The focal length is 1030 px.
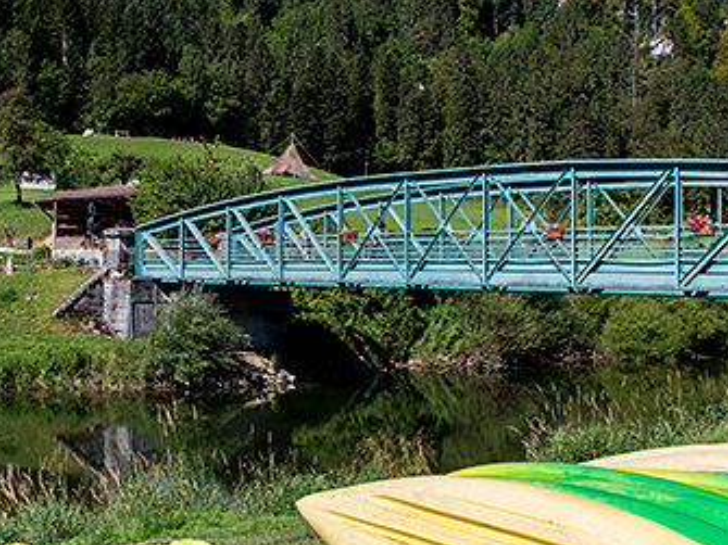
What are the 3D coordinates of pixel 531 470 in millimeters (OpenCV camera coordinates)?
(1485, 1808, 9948)

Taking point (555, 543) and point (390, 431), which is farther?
point (390, 431)

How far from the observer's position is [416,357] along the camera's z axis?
38202 millimetres

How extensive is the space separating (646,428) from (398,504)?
462 inches

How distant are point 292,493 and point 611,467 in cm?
441

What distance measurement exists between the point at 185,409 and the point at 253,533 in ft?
54.5

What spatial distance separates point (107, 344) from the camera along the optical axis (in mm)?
30948

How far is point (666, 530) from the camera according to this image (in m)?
7.57

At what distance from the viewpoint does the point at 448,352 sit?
38262 mm

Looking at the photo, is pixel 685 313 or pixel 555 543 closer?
pixel 555 543

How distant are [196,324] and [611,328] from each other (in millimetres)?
18062

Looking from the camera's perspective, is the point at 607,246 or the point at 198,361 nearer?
the point at 607,246

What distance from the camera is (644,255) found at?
3225 centimetres

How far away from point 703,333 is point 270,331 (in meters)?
17.9

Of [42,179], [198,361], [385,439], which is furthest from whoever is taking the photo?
[42,179]

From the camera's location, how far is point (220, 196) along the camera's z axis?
4127 cm

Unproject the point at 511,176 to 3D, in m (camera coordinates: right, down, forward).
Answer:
(3.27, -2.20, 24.41)

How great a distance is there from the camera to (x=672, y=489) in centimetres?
951

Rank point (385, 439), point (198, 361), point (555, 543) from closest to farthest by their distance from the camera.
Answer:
point (555, 543) < point (385, 439) < point (198, 361)

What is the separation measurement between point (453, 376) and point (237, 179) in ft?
44.9

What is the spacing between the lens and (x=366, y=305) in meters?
37.6

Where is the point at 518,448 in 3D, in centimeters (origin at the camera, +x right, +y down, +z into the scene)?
(319, 375, 2316)

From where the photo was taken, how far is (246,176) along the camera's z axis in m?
44.4
